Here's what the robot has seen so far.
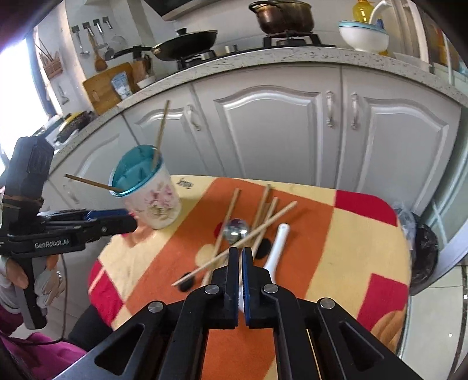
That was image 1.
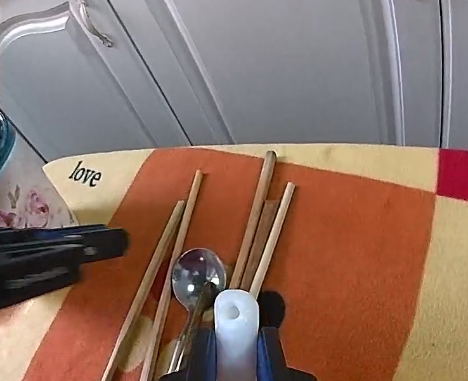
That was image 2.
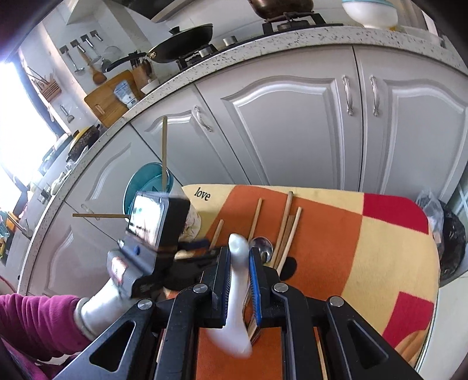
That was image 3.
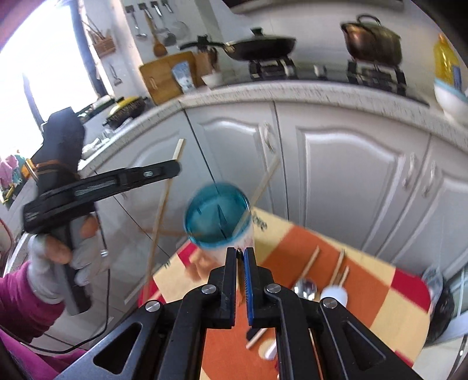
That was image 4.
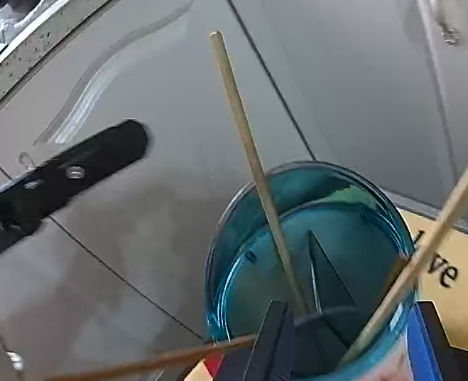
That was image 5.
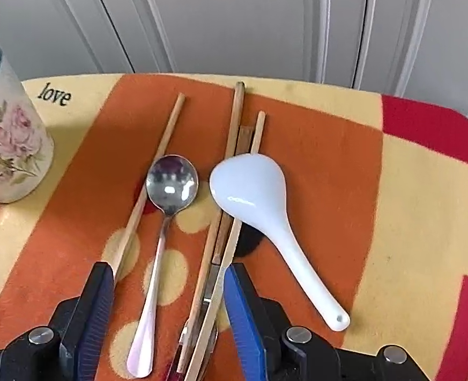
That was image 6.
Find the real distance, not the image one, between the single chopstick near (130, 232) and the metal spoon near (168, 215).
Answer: My estimate is 1.2 inches.
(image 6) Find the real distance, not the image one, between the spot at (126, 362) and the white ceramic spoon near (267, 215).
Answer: Approximately 5.4 inches.
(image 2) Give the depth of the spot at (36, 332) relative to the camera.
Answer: Around 11.2 inches.
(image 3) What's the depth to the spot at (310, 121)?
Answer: 16.5 inches from the camera.
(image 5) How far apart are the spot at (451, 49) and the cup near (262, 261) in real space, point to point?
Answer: Around 14.7 inches.
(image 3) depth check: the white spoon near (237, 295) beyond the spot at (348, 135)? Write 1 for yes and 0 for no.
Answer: 0
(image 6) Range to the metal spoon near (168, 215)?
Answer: Estimated at 9.4 inches.
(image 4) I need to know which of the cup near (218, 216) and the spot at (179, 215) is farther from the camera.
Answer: The spot at (179, 215) lies farther out.
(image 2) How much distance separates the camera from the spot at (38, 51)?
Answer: About 24.5 inches.
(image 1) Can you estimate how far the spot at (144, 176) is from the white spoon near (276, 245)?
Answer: Roughly 11.7 inches in a straight line.
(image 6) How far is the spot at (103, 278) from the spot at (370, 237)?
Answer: roughly 7.3 inches
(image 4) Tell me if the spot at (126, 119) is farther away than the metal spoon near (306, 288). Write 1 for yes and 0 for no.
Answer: 1
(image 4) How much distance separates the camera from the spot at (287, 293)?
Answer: Somewhere near 3.0 inches.
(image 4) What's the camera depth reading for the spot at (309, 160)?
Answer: 20.4 inches, roughly.
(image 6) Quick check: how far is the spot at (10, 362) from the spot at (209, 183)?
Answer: The distance is about 8.0 inches.
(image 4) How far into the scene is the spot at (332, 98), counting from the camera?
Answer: It's about 12.3 inches away.
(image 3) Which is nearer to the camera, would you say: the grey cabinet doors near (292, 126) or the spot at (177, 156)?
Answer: The grey cabinet doors near (292, 126) is in front.
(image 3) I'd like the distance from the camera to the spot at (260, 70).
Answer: Roughly 13.6 inches.
